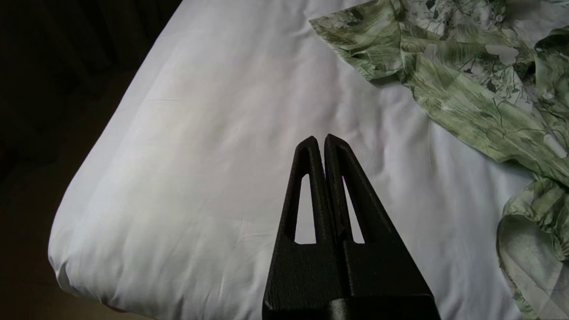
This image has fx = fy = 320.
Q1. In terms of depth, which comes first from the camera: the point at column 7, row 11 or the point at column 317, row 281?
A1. The point at column 317, row 281, by the look of it.

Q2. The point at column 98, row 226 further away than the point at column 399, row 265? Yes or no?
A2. yes

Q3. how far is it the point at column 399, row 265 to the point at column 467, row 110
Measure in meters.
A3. Straight line: 0.390 m.

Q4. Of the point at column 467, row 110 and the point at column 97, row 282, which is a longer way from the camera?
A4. the point at column 467, row 110

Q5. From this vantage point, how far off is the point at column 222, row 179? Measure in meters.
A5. The point at column 222, row 179 sits about 0.316 m away.

